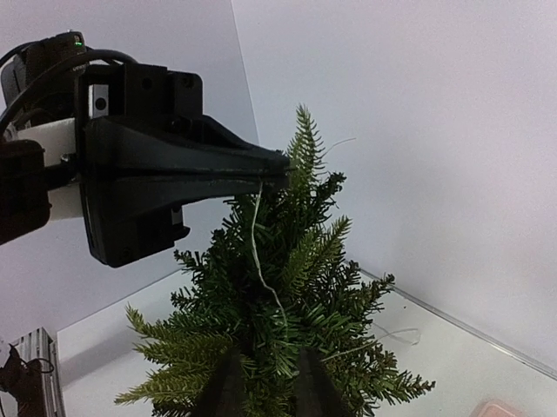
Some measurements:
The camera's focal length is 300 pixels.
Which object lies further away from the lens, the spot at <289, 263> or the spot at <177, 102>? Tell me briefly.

the spot at <289, 263>

